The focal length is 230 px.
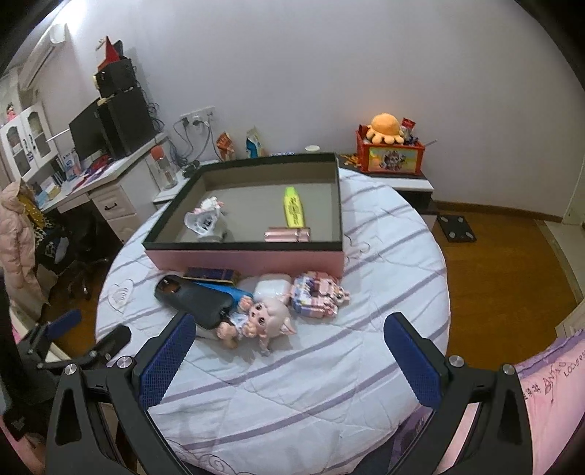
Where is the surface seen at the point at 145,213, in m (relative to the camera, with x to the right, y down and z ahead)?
(-0.770, -0.201, 1.034)

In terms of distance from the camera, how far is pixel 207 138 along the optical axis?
3.829 ft

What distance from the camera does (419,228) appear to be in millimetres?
299

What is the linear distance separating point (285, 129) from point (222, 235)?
1.02 m

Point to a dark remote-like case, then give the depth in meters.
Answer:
(195, 298), 0.228 meters

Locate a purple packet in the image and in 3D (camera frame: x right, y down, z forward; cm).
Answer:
(210, 274), at (-10.1, 3.2, 28.1)

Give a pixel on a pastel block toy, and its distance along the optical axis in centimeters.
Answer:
[318, 294], 23.0 centimeters

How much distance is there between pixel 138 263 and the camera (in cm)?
33.1

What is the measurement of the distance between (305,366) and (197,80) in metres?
1.37

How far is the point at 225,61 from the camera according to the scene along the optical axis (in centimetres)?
83.1

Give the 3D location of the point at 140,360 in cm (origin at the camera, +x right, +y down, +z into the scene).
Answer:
(-5.6, 4.1, 6.4)

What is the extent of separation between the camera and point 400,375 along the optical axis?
6.74 inches

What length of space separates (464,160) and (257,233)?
1.48m

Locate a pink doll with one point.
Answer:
(257, 320)

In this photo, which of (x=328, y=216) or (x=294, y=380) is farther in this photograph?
(x=328, y=216)

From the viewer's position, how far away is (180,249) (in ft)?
0.89

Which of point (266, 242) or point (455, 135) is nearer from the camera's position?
point (266, 242)

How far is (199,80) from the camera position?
909mm

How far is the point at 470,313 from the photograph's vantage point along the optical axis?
820mm

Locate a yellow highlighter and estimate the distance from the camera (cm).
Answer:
(293, 207), 34.3 cm

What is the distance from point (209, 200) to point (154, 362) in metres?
0.34

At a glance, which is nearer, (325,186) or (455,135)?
(325,186)

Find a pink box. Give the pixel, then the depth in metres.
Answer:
[245, 257], 0.261 metres
